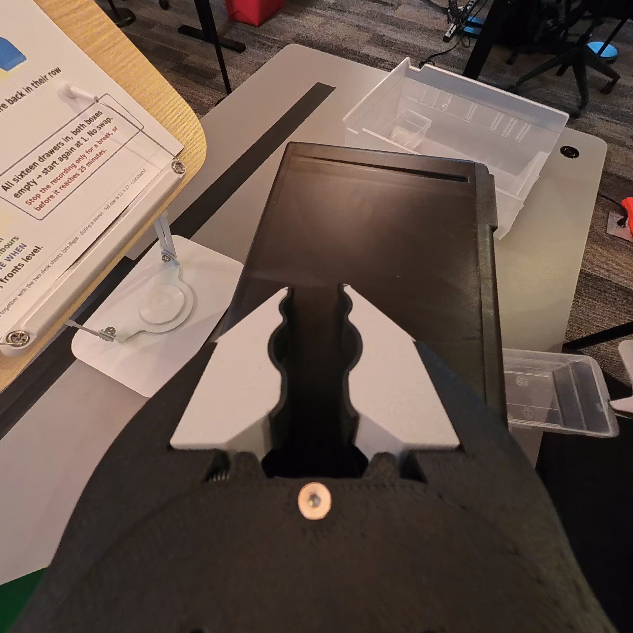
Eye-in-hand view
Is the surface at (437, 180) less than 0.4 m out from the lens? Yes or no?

Yes

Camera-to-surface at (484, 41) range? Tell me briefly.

Estimated at 1.281 m.

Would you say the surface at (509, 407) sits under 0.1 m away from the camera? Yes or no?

No

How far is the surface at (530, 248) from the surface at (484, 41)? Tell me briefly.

They're about 1.550 m apart.

